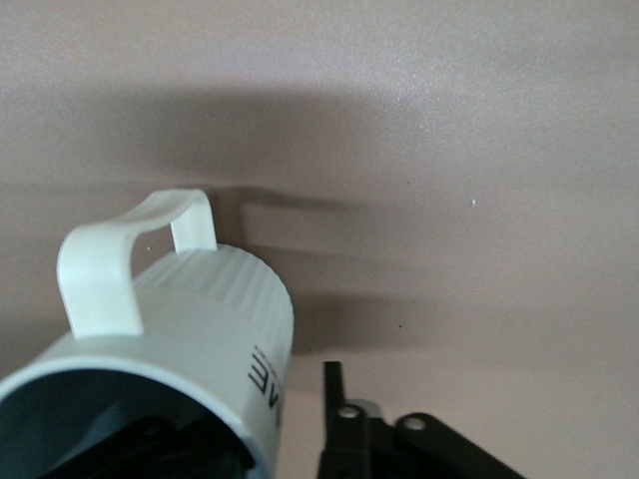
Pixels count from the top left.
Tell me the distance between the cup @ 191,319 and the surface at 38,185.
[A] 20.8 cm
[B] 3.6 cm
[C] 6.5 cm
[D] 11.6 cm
D
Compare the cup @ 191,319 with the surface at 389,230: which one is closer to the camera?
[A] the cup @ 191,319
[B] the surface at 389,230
A
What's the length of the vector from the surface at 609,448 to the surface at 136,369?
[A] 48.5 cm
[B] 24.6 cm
B
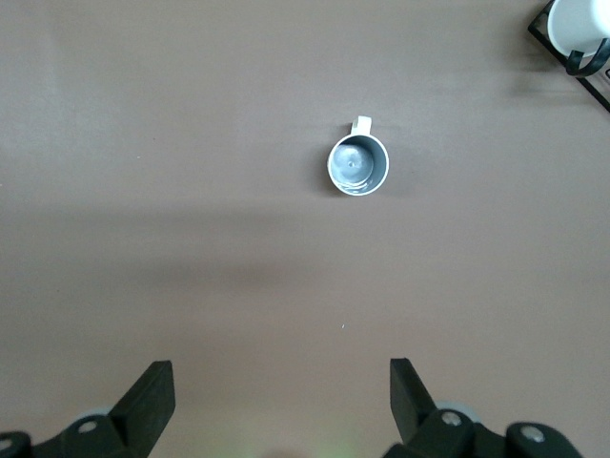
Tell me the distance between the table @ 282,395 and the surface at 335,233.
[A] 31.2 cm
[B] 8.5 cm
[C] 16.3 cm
A
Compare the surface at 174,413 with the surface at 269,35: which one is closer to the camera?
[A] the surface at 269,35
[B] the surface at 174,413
A
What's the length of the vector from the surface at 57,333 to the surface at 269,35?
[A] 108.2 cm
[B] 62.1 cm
B
